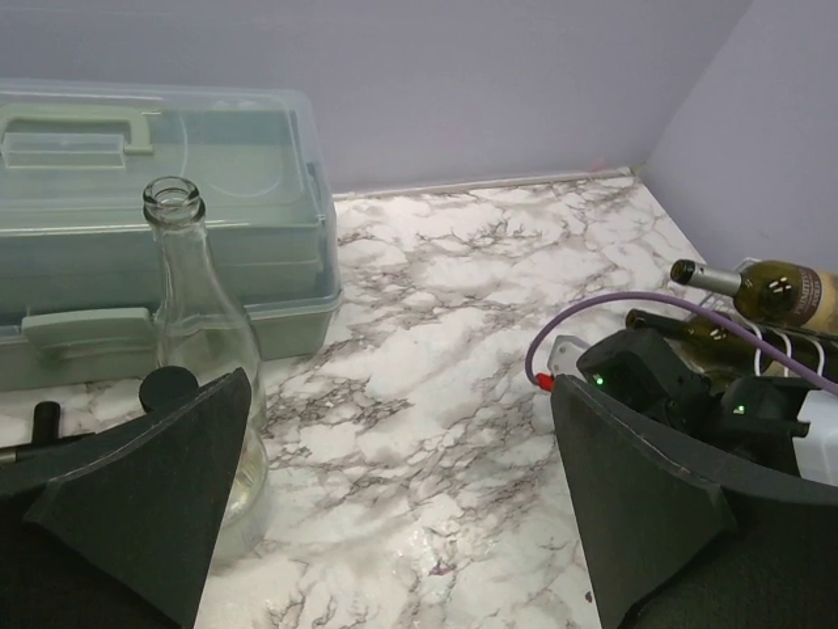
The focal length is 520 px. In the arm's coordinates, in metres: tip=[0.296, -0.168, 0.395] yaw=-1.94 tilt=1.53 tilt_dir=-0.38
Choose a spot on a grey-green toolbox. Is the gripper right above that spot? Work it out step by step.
Grey-green toolbox: pixel (83, 147)
Where the gripper would land: (324, 603)
Error right in the picture ≈ -0.235 m
Error up in the picture ≈ 0.279 m
Picture right, in the arm's axes = (cos(yaw), sin(yaw)) = (cos(-1.94), sin(-1.94)) = (-0.361, -0.933)
Picture up, in the arm's axes = (-sin(yaw), cos(yaw)) = (0.933, -0.361)
Move = error right * picture right + error up * picture up = -0.235 * (-0.361, -0.933) + 0.279 * (0.933, -0.361) = (0.345, 0.119) m
Goal = tip + move = (0.296, -0.168) + (0.345, 0.119) = (0.641, -0.049) m
Distance to move = sqrt(0.345^2 + 0.119^2) = 0.365 m
Lined up (within 0.02 m)? 0.365 >= 0.02, so no
